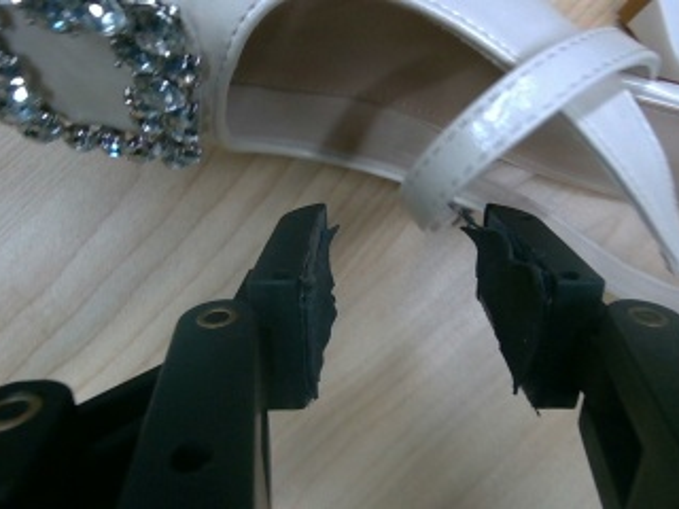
From this vantage point, how far off is the rhinestone buckle at pixel [75, 73]? Measure in centimetres. Number only.
Answer:
8.8
which is deeper the surface at [242, 342] or the surface at [361, 289]
Answer:
surface at [361, 289]
Estimate how far from the lens the surface at [408, 32] is. Measure in centimetres. Number only.
Answer:
14.1
